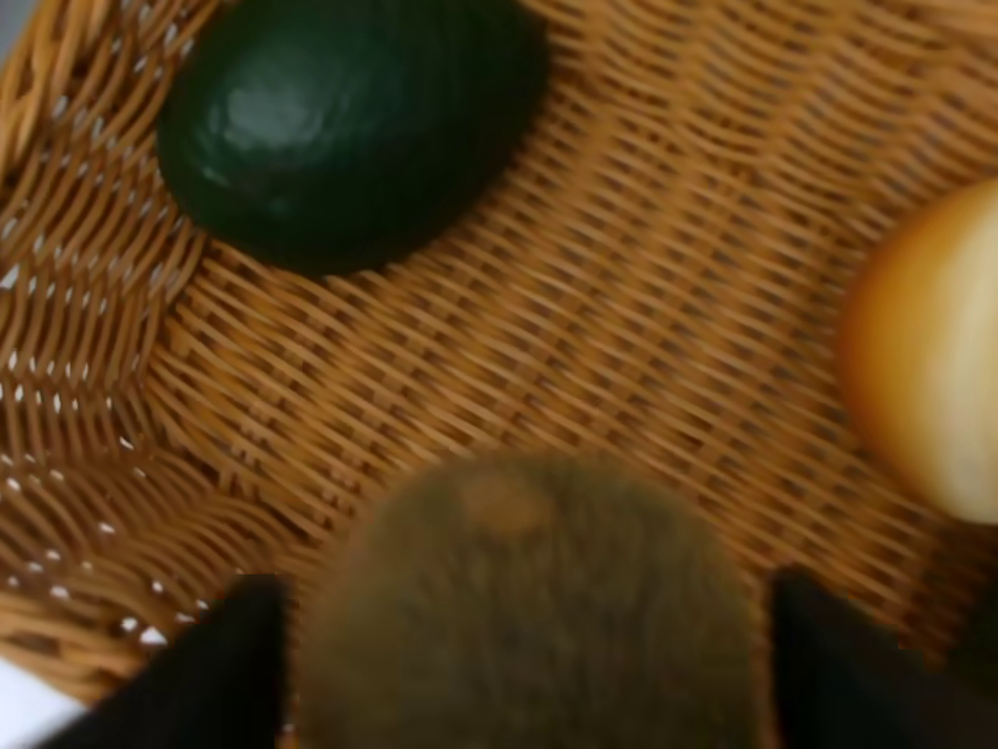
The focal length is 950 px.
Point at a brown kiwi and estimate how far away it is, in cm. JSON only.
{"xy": [532, 617], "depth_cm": 10.4}
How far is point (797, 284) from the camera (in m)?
0.21
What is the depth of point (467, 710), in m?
0.10
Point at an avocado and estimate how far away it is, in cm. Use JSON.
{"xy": [350, 119], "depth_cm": 17.8}
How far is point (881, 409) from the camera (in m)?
0.17
